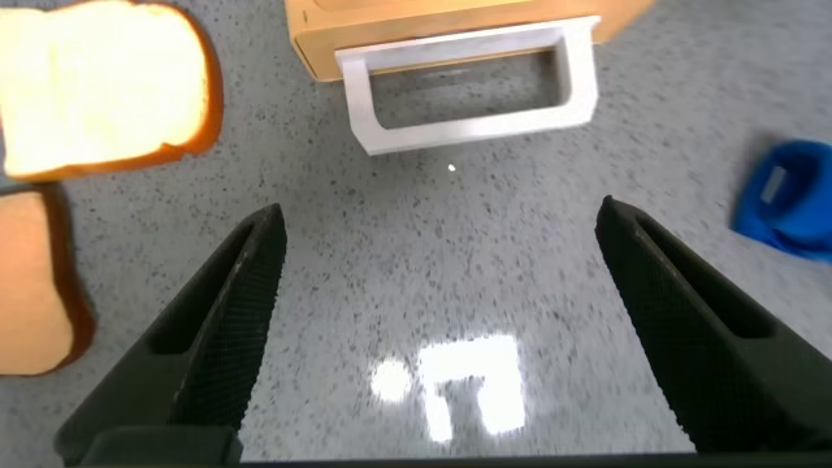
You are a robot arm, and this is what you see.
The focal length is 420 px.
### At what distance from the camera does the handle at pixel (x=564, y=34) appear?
About 24.3 centimeters

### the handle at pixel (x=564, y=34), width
About 5.9 centimeters

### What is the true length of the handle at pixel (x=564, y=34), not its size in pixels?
About 14.6 centimeters

